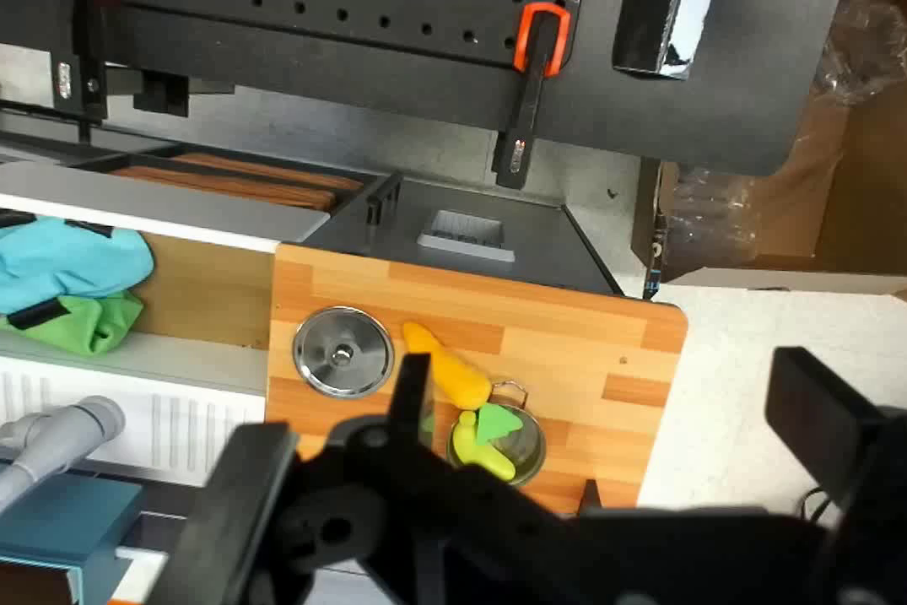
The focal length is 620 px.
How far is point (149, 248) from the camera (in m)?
0.663
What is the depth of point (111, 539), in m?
0.547
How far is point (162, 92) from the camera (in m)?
0.580
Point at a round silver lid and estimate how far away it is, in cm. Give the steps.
Location: (342, 347)
Edges: (294, 352), (393, 352)
Size in pixels = 393 - 294 = 99 px
Actual size ≈ 9.5 cm
Depth = focal length * actual size / size in pixels = 620 * 9.5 / 99 = 59.5 cm
